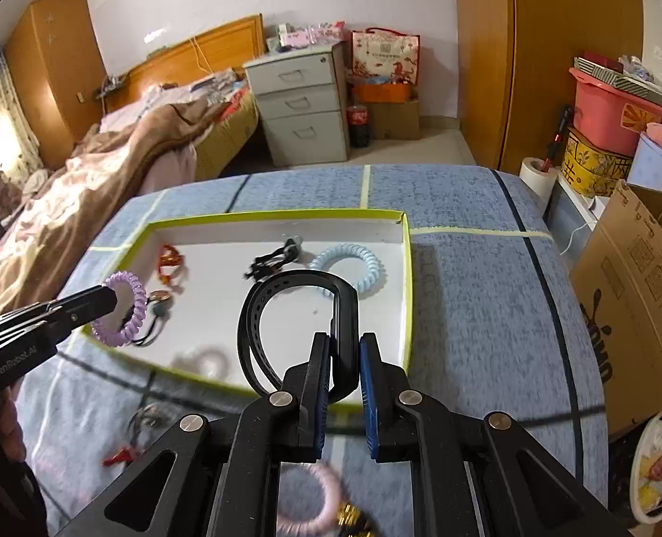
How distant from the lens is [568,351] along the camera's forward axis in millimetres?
147

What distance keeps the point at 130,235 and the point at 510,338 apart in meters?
0.442

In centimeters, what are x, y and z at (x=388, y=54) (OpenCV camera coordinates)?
(26.9, -104.9, 111.9)

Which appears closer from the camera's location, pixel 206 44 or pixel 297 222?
pixel 297 222

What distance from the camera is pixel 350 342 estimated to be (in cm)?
11.5

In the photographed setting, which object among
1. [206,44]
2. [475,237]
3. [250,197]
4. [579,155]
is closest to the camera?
[475,237]

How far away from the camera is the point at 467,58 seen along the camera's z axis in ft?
3.214

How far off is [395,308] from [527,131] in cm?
91.0

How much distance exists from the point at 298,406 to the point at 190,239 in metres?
0.261

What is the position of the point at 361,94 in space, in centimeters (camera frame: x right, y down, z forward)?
(14.4, -86.8, 125.5)

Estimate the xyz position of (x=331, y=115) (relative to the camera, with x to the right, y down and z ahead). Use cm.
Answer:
(-0.4, -67.6, 116.3)

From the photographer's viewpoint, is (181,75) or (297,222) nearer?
(297,222)

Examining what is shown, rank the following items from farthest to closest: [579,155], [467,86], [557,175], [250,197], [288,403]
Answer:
1. [467,86]
2. [557,175]
3. [579,155]
4. [250,197]
5. [288,403]

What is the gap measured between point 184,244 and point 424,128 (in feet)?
5.267

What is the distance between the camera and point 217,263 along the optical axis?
25.9 centimetres

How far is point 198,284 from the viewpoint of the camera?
0.806 feet

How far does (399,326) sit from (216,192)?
11.39 inches

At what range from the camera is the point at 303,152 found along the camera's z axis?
1.325 m

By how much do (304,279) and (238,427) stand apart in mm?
81

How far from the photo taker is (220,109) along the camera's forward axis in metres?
1.053

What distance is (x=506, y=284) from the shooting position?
0.637 ft

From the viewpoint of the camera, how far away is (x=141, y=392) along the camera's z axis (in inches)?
7.09

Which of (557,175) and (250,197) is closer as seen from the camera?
(250,197)
